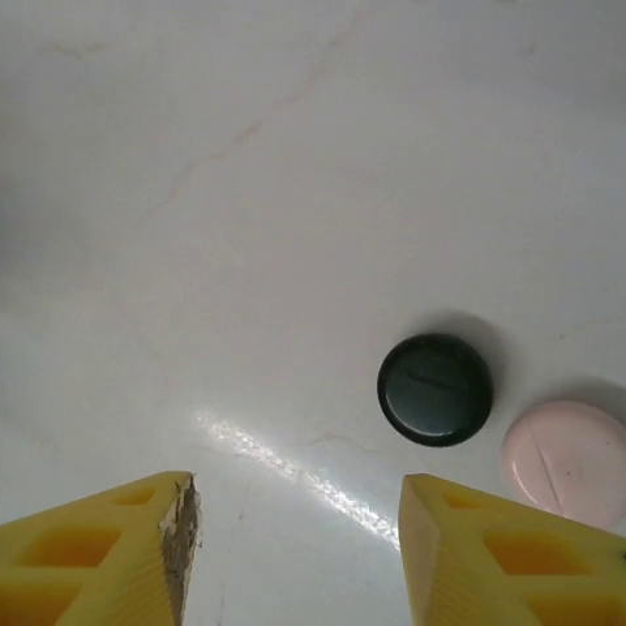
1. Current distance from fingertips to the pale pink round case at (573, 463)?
Around 5.7 inches.
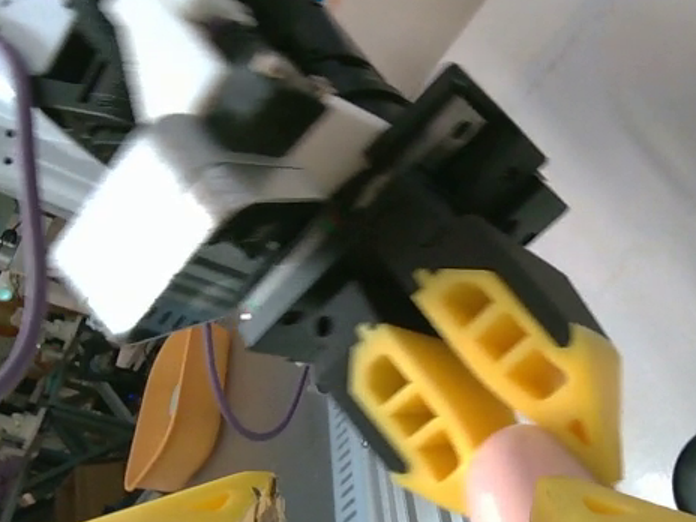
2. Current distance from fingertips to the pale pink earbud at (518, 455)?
Around 1.5 inches.
